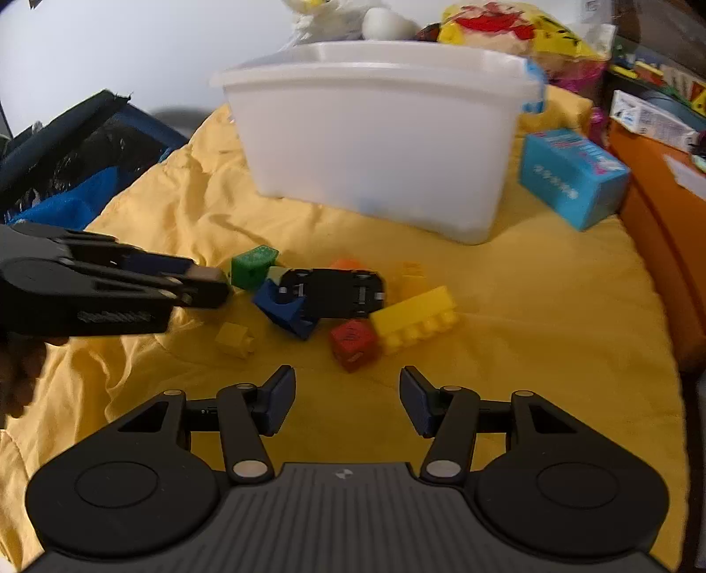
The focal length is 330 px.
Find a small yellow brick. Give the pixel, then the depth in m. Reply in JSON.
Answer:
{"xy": [233, 338], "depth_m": 0.195}

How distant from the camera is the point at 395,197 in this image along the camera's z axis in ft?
0.83

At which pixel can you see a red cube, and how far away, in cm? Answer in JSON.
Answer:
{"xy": [354, 343], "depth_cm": 18.1}

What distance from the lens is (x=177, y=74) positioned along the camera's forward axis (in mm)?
715

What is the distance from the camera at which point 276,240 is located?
0.27m

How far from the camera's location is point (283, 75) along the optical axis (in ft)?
0.64

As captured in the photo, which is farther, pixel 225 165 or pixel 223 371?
pixel 225 165

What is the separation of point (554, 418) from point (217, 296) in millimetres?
178

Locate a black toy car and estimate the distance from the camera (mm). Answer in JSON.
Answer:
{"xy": [332, 291], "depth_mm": 196}

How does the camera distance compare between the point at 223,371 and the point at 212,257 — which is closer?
the point at 223,371

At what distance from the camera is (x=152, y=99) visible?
797mm

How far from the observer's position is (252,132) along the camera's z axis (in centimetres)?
26.4

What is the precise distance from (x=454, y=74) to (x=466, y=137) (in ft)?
0.15

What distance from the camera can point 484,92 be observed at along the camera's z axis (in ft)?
0.50

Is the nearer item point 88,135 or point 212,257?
point 212,257

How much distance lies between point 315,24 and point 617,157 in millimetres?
527

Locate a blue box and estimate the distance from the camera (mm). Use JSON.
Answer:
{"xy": [574, 177], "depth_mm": 242}

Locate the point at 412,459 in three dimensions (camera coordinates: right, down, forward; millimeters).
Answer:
(31, 83, 150)

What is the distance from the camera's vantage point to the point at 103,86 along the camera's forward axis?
0.76 m

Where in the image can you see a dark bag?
[66,168]

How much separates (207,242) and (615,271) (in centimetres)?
35.2

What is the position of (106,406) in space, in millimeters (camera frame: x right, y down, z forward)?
(-172, 78, 175)
